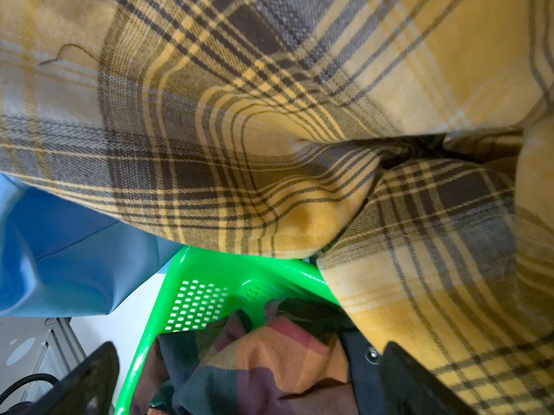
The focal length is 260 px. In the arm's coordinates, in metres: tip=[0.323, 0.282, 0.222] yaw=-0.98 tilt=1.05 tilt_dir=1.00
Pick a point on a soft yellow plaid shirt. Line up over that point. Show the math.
Soft yellow plaid shirt: at (275, 115)
Spot straight below the gripper: (353, 350)
Offset right in the picture: about 0.000 m
Offset up in the picture: about 0.128 m
Picture right, in the arm's axes = (cos(yaw), sin(yaw)) = (cos(-0.98), sin(-0.98)) = (0.557, -0.830)
Picture up, in the arm's axes = (-sin(yaw), cos(yaw)) = (0.830, 0.557)
Move = offset right * picture right + offset up * picture up = 0.000 * (0.557, -0.830) + 0.128 * (0.830, 0.557) = (0.106, 0.071) m
New position = tip + move = (0.323, 0.282) + (0.106, 0.071) = (0.429, 0.353) m
Length of the move = sqrt(0.106^2 + 0.071^2) = 0.128 m
Lined up before moving (within 0.02 m)? 0.128 >= 0.02, so no
